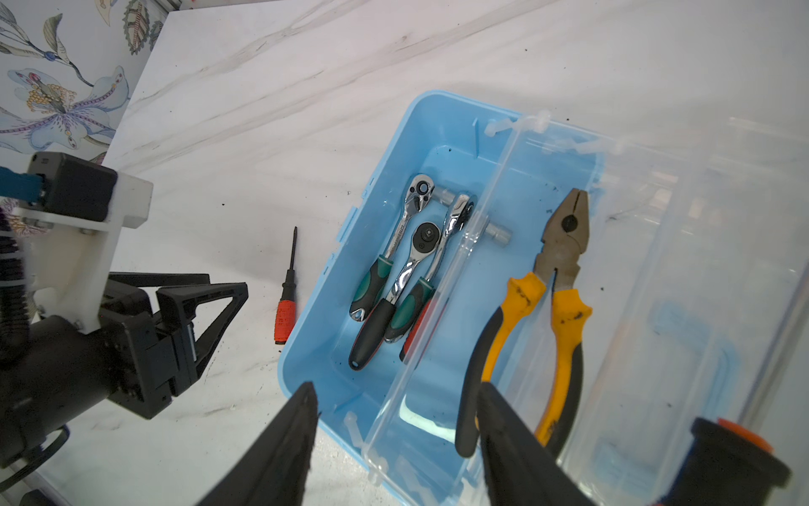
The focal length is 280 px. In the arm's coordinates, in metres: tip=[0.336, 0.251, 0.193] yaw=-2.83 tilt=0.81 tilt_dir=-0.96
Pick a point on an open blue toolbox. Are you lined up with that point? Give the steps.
Open blue toolbox: at (315, 306)
Going straight down, the gripper lands at: (449, 356)
Gap right in the picture ≈ -0.098 m
Gap up in the picture ≈ 0.040 m
Picture right, in the arm's axes = (cos(yaw), sin(yaw)) = (cos(-2.83), sin(-2.83)) = (-0.952, -0.307)
Picture up, in the arm's axes = (-sin(yaw), cos(yaw)) = (0.307, -0.952)
Move = gap right × picture right + gap up × picture up = -0.098 × (-0.952, -0.307) + 0.040 × (0.307, -0.952) = (0.106, -0.008) m
Target = tip + move = (0.336, 0.251) + (0.106, -0.008) = (0.442, 0.243) m
Distance to move = √(0.106² + (-0.008)²) = 0.106 m
Lined up (within 0.02 m)? 0.106 ≥ 0.02, so no
